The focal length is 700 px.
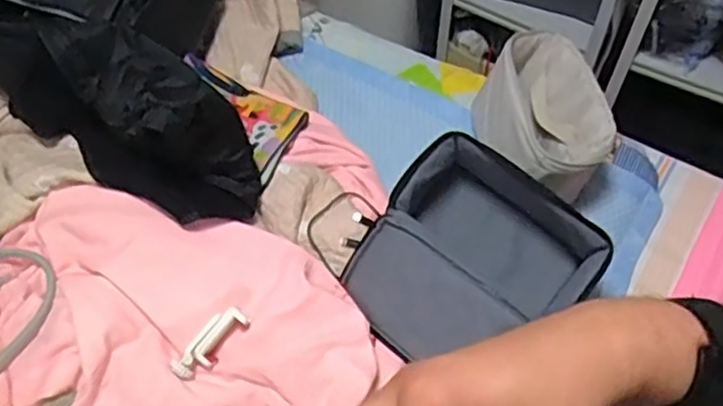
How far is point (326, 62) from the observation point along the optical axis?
1.224 metres

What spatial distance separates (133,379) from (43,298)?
17.1 cm

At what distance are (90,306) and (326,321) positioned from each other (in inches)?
11.21

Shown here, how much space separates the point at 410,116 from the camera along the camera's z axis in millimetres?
1136

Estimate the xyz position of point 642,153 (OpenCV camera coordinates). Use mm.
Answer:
(420, -75, 1053)

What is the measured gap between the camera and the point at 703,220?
1.024 metres

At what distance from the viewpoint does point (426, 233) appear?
2.835 feet

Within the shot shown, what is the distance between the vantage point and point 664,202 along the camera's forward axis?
3.418 feet

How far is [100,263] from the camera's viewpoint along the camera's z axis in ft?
2.917

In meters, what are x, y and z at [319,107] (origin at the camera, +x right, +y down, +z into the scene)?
(-0.069, -0.157, 1.148)

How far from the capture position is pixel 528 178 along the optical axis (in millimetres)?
896

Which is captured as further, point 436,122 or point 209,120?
point 436,122

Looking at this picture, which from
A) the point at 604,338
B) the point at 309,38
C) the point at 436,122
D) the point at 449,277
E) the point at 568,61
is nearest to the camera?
the point at 604,338

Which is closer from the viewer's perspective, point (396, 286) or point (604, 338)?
point (604, 338)

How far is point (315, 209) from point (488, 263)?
0.830 ft

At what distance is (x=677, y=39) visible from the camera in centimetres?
147.7

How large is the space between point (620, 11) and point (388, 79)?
70.6cm

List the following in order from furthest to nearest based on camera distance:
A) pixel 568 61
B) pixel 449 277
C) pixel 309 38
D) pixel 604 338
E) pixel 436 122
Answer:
pixel 309 38 > pixel 436 122 > pixel 568 61 > pixel 449 277 > pixel 604 338

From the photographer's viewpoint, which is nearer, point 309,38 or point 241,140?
point 241,140

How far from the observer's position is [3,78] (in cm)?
101.3

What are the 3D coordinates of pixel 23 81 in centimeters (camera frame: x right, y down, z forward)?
(-47.7, -17.1, 99.3)

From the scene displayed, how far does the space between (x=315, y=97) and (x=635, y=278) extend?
22.11 inches

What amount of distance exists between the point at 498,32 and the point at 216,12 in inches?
32.40
